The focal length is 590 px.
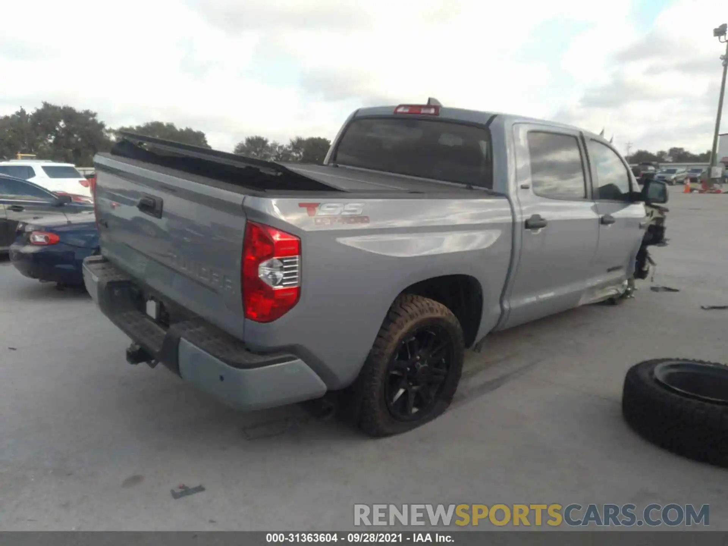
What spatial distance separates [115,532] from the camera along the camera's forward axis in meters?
2.51

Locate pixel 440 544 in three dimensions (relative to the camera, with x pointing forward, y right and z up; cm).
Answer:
(255, 33, -117)

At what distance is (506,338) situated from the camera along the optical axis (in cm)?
529

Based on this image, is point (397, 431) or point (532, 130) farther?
point (532, 130)

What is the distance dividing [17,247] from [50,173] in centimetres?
1201

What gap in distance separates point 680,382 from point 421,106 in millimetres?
2647

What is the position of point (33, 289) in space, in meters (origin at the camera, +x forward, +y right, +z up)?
(6.88, -3.86, -0.19)

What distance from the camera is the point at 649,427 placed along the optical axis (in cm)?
337

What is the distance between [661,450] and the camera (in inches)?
131

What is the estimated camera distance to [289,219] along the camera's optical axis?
8.32 ft

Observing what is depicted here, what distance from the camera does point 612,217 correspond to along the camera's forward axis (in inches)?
196

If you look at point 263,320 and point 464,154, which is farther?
point 464,154

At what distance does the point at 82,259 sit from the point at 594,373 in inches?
202

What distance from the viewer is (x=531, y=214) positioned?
3.95 meters

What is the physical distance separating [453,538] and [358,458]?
744mm

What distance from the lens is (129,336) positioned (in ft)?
10.7

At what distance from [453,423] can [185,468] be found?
1.57 m

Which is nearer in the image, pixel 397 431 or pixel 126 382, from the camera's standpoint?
pixel 397 431

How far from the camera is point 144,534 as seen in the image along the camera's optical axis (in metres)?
2.51

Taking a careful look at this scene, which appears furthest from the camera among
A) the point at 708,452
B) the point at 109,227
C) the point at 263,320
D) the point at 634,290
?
the point at 634,290

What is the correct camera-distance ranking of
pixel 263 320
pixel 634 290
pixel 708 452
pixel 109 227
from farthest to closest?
pixel 634 290 → pixel 109 227 → pixel 708 452 → pixel 263 320

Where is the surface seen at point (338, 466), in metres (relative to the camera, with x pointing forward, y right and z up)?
(3.08, -0.13, -1.01)

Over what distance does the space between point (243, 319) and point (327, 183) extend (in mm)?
863
